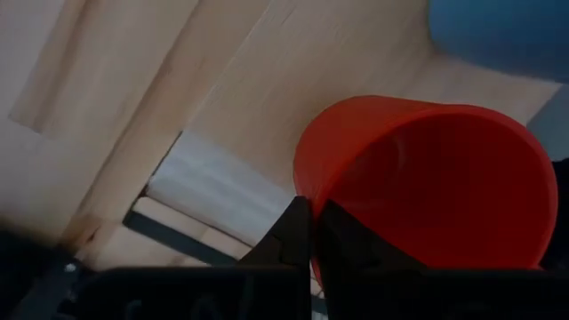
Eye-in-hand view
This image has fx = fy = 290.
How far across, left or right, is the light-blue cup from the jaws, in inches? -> Right 3 inches
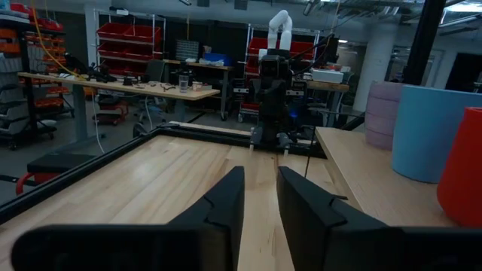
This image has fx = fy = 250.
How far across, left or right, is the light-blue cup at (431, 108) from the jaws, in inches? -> Right 7 inches
